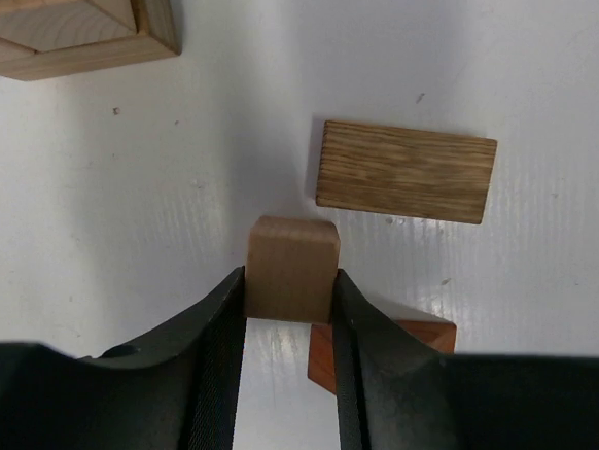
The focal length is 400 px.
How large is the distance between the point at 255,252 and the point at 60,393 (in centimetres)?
9.2

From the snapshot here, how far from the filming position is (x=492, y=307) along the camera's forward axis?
0.16 m

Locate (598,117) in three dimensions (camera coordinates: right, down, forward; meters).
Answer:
(0.110, -0.039, 0.145)

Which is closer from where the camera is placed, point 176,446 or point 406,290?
point 176,446

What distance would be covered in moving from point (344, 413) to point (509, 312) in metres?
0.10

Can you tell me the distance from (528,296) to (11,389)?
0.17 metres

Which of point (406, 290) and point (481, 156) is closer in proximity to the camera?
point (481, 156)

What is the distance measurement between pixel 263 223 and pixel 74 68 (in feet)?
0.28

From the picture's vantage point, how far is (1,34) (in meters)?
0.10

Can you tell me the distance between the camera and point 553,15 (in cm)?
13.9

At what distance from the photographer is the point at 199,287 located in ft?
0.53

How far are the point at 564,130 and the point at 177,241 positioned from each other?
0.500ft

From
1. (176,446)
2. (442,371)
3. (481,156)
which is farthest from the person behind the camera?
(481,156)

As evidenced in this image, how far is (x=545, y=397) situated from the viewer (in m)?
0.03

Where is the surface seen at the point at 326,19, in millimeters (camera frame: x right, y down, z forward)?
(10, -72, 141)

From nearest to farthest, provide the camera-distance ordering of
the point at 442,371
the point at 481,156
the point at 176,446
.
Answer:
the point at 442,371
the point at 176,446
the point at 481,156

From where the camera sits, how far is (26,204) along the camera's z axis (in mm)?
157

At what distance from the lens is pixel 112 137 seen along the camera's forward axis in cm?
15.1

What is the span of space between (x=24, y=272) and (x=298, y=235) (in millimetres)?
116

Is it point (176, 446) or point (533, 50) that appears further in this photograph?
point (533, 50)

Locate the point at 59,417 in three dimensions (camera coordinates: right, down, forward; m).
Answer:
(-0.025, 0.020, 0.041)

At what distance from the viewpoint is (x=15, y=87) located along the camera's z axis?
5.85 inches

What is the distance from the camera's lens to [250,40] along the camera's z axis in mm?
143
